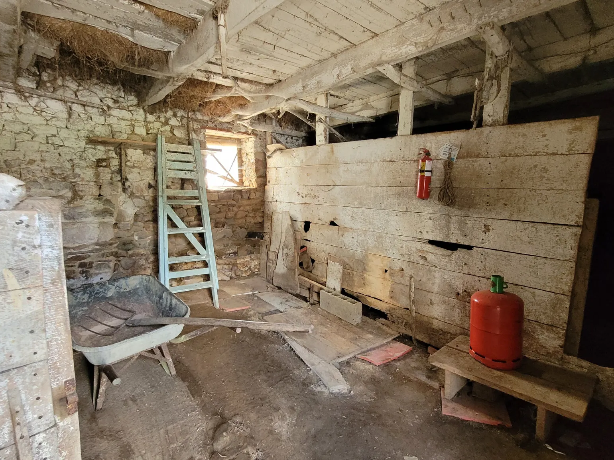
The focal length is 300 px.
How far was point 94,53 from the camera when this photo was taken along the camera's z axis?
2789mm

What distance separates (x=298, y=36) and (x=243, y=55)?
0.60 m

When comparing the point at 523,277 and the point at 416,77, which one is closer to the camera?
the point at 523,277

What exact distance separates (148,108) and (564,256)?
15.5ft

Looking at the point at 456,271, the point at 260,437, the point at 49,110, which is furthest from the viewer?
the point at 49,110

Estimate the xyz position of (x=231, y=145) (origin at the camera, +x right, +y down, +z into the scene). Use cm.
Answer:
(-127, -143, 517)

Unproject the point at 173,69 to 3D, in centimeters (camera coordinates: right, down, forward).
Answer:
(-116, -140, 267)

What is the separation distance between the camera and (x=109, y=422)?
216 centimetres

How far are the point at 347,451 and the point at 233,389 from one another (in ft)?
3.40

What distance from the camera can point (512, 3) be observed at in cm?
176

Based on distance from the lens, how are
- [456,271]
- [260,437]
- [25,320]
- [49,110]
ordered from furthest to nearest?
[49,110]
[456,271]
[260,437]
[25,320]

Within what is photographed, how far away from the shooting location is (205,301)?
4.27 m

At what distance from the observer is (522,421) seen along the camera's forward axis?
2108 millimetres

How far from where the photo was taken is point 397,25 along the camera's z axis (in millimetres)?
2191

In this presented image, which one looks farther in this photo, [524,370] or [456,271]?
[456,271]

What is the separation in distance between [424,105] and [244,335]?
3.53 metres

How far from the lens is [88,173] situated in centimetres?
369

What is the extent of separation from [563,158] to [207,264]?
13.9 feet

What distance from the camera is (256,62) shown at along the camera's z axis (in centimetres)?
288

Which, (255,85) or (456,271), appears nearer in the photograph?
(456,271)

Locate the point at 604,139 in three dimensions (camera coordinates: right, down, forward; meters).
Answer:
(3.40, -1.03, 3.42)

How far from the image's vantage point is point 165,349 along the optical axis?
2599 mm

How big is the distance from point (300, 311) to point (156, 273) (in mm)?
2130
